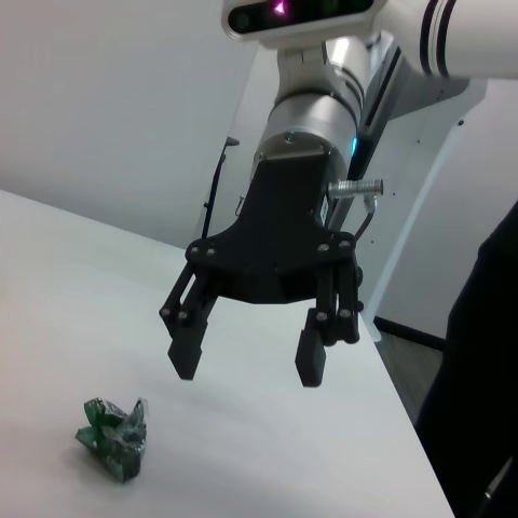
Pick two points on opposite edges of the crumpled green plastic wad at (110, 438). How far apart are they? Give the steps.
Real size ≈ 4.1 cm
Opposite edges: (110, 474), (111, 402)
Apparent size = √((111 - 110)² + (474 - 402)²) = 72 px
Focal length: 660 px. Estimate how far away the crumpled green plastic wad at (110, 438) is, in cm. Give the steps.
Depth = focal length × real size / apparent size = 660 × 4.1 / 72 = 37.6 cm
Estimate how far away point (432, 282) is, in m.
2.693
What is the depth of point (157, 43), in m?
0.749
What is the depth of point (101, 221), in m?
0.824
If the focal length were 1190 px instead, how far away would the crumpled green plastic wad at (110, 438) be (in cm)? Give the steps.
Depth = focal length × real size / apparent size = 1190 × 4.1 / 72 = 67.8 cm
